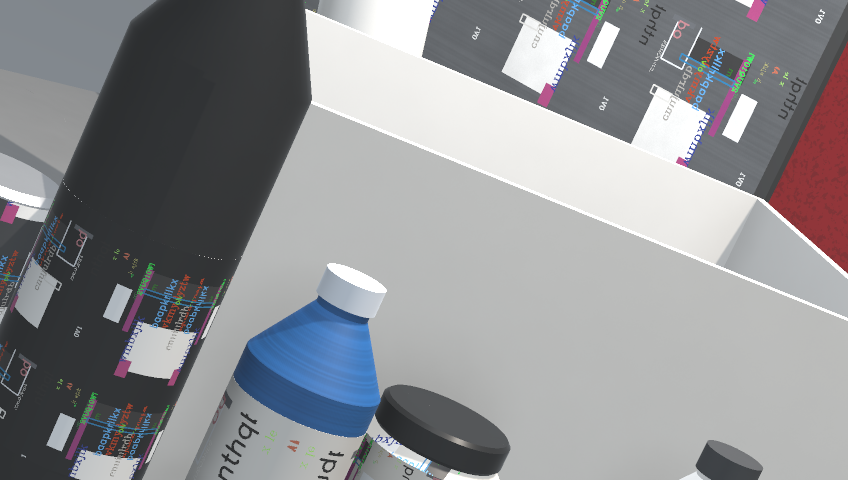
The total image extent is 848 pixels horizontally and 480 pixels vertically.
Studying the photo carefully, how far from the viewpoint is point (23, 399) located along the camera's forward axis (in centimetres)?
111.5

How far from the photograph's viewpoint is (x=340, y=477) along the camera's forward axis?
3.837 ft

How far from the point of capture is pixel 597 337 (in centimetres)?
125.8

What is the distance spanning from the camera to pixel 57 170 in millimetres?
1810

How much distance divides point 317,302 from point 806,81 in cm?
64.7

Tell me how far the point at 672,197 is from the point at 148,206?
0.543m

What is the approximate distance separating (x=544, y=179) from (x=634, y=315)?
0.964 ft

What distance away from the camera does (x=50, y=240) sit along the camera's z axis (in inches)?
43.91

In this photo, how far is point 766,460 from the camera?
1.296 meters

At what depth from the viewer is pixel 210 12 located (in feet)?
3.569

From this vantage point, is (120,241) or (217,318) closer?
(120,241)

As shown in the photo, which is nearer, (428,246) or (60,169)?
(428,246)

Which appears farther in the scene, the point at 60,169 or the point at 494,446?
the point at 60,169

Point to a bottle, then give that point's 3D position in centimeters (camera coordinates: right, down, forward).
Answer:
(300, 391), at (-5.6, 6.9, 114.1)

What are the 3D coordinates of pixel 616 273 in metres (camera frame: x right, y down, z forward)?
(0.096, 0.017, 1.250)

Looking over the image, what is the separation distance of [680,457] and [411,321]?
0.163 m

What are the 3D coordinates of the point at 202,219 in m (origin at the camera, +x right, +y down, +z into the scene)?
(-0.097, -0.009, 1.098)

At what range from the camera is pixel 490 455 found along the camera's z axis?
117.9 cm
